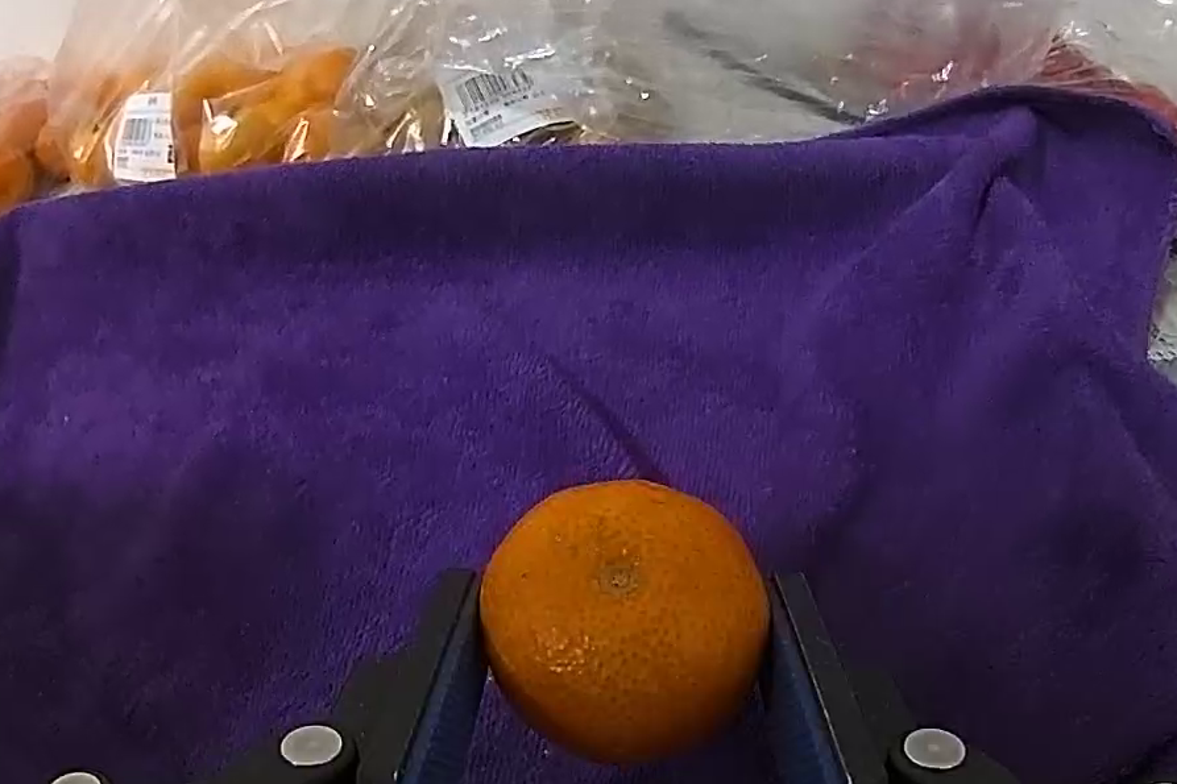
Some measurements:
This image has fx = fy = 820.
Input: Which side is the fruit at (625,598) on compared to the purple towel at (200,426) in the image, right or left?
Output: right
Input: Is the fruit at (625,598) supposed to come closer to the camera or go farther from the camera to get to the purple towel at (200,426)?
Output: farther
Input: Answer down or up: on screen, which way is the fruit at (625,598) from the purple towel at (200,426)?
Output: down
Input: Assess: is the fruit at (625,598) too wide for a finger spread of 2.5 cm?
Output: yes
